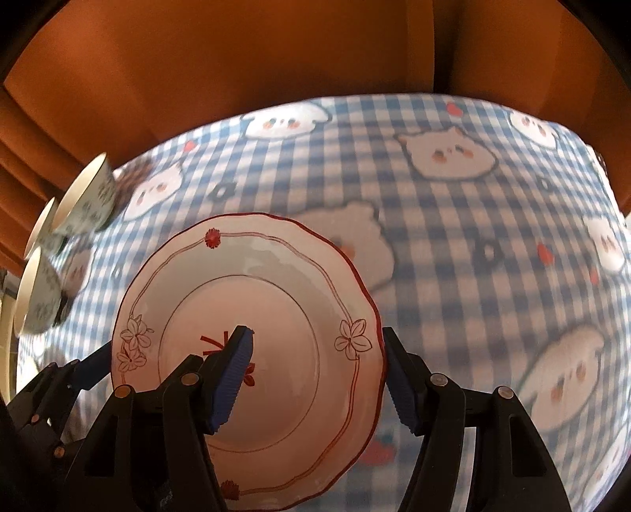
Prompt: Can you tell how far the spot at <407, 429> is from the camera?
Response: 107 mm, roughly.

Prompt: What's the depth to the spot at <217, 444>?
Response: Close to 106 mm.

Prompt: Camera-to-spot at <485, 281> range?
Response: That's 133 mm.

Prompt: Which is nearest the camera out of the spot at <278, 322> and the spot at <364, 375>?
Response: Going with the spot at <364, 375>.

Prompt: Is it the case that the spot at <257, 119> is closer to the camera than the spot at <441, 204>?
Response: No

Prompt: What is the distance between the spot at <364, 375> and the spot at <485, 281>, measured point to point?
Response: I'd say 108 mm.

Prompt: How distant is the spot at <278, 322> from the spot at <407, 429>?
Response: roughly 98 mm

